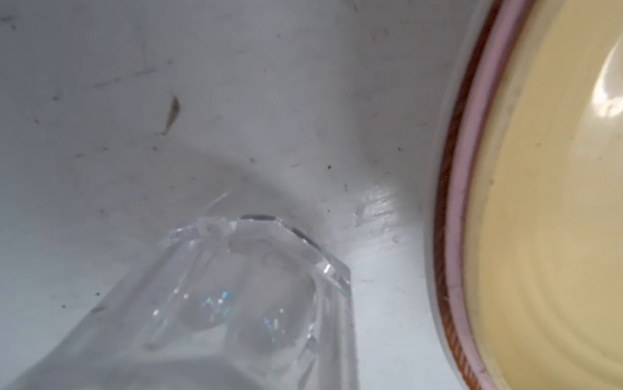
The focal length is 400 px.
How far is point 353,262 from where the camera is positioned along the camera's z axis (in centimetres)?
13.3

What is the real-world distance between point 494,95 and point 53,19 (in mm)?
108

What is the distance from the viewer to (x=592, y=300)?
106mm

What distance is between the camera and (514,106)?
6.2 cm

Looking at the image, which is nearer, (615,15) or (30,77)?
(615,15)

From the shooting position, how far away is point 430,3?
103 mm

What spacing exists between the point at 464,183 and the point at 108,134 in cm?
9.9

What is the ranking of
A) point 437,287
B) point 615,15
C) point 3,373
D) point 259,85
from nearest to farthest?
1. point 615,15
2. point 437,287
3. point 259,85
4. point 3,373

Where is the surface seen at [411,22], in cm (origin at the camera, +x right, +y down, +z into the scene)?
(2.7, -4.3, 10.5)

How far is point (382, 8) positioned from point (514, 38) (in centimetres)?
5.2

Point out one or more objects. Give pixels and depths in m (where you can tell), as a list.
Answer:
- clear glass [219,353]
- pink plate [475,120]: 0.066 m

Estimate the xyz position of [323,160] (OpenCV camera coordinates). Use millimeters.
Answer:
(5, -9, 120)

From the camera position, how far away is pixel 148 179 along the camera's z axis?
0.410 feet

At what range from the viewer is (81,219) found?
0.131 metres

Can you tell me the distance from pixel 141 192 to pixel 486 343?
10.5cm

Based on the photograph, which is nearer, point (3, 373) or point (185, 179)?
point (185, 179)

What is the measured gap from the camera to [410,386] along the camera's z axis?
154mm

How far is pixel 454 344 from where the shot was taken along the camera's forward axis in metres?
0.095
